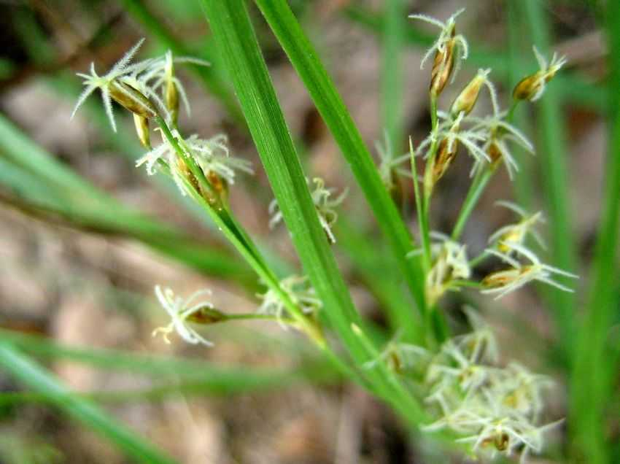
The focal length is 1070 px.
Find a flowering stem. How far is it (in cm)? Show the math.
Position in the image: (238, 234)
Opposite edges: (155, 118), (322, 348)
Span in the image = sqrt((322 - 155)**2 + (348 - 118)**2) = 284 px
Real span ~ 2.1 cm
Distance = focal length * real span / span in the image = 1070 * 2.1 / 284 = 7.9 cm
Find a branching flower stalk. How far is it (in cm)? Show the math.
Position in the image: (192, 180)
Opposite edges: (128, 53), (323, 349)
Span in the image = sqrt((323 - 128)**2 + (349 - 53)**2) = 354 px
Real span ~ 2.6 cm
Distance = focal length * real span / span in the image = 1070 * 2.6 / 354 = 7.9 cm
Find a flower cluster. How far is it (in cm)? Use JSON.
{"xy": [138, 85], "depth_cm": 7.6}
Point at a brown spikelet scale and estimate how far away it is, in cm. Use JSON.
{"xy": [442, 67], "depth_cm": 7.7}
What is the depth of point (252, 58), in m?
0.07
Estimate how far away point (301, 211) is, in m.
0.08
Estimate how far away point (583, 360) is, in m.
0.12
